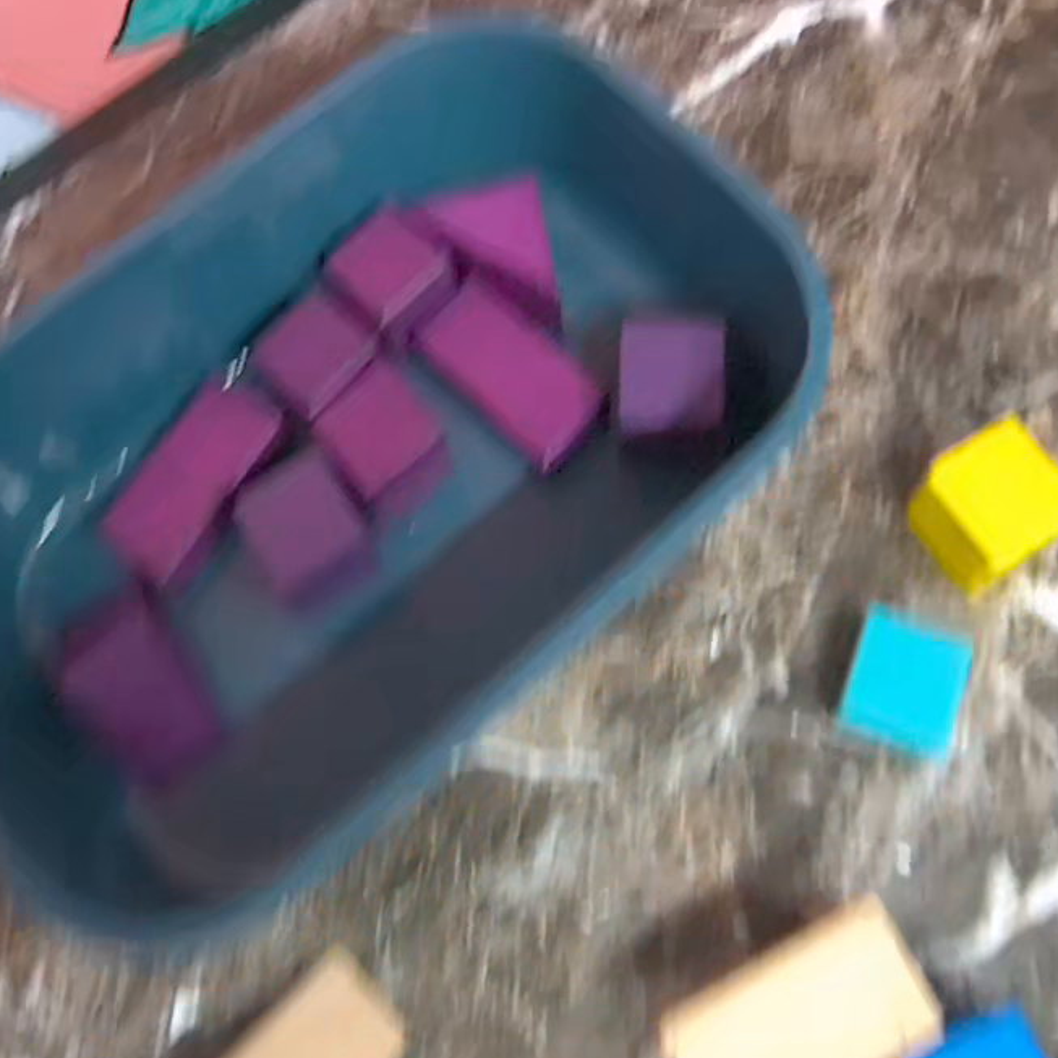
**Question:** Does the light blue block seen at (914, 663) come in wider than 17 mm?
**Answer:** yes

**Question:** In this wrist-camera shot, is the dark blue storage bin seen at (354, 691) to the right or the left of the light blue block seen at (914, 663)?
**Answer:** left

